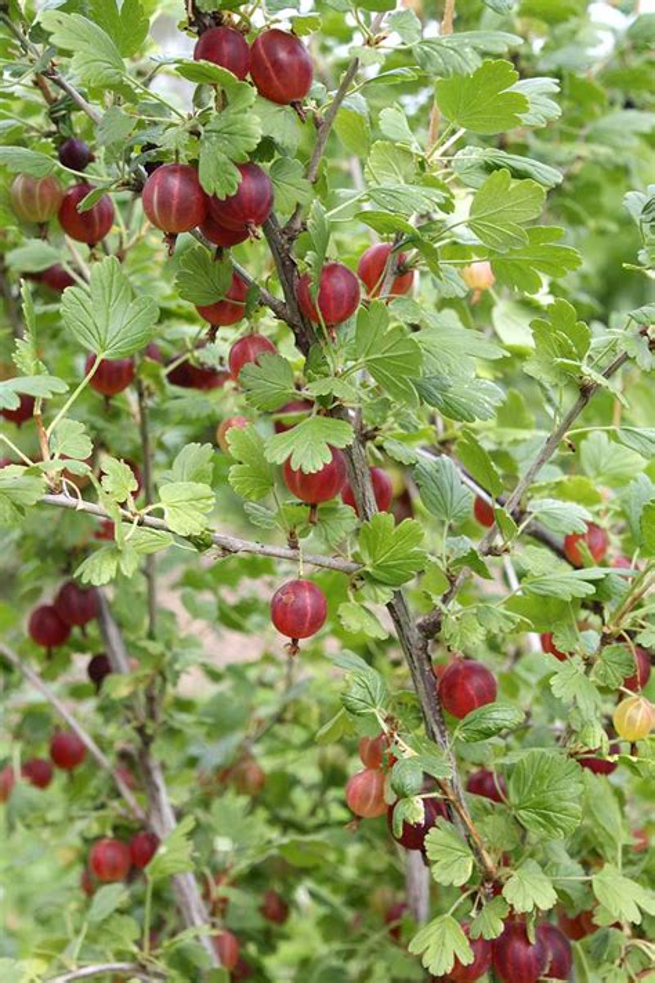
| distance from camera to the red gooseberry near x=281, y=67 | 43.4cm |
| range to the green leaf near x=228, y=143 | 42.0cm |
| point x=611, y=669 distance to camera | 48.7cm |
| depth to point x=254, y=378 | 45.6cm |
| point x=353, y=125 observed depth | 48.8cm |
